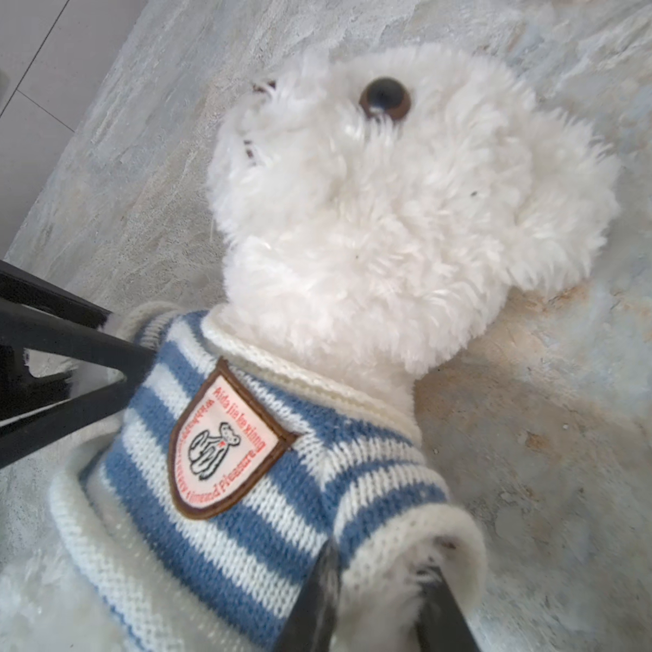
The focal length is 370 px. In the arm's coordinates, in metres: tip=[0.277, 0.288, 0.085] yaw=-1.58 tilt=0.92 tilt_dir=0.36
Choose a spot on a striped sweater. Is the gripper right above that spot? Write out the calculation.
Striped sweater: pixel (199, 585)
Going straight down, the gripper lands at: (435, 537)
Offset right in the image ≈ -0.042 m
Offset up in the image ≈ -0.005 m
Image right, in the arm's axes = (cos(yaw), sin(yaw)) = (cos(-1.58), sin(-1.58)) = (-0.009, -1.000)
Image up, in the arm's axes = (-sin(yaw), cos(yaw)) = (1.000, -0.009)
Move = offset right · image right + offset up · image up = -0.042 · (-0.009, -1.000) + (-0.005) · (1.000, -0.009) = (-0.005, 0.042) m
Target = tip + move = (0.277, 0.288) + (-0.005, 0.042) = (0.272, 0.330) m
Distance to move = √((-0.005)² + 0.042²) = 0.042 m
Lined up (within 0.02 m)? 0.042 ≥ 0.02, so no
